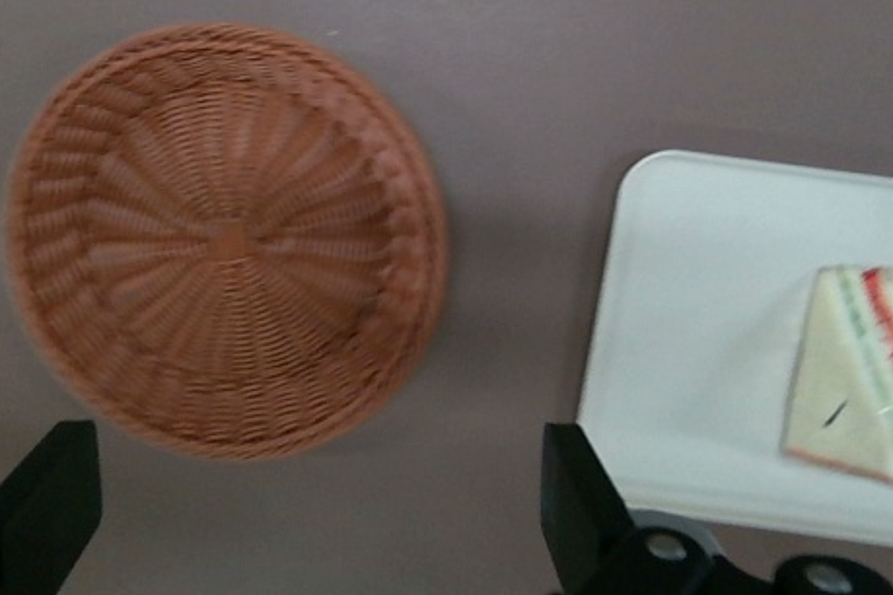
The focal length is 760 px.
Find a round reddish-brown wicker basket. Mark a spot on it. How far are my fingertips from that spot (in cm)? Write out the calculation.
Where the fingertips would meet: at (326, 432), depth ≈ 16.3 cm
Round reddish-brown wicker basket: at (228, 218), depth ≈ 52.8 cm
Ahead = object depth − fingertip depth = 52.8 − 16.3 = 36.5 cm
Right of the fingertips ≈ -9.6 cm
Down from the fingertips ≈ -3.3 cm
Straight-line distance = √(ahead² + right² + down²) = √(36.5² + (-9.6)² + (-3.3)²) = 37.9 cm
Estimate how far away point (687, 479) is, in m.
0.55
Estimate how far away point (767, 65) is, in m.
0.51
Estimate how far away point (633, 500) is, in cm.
55.8
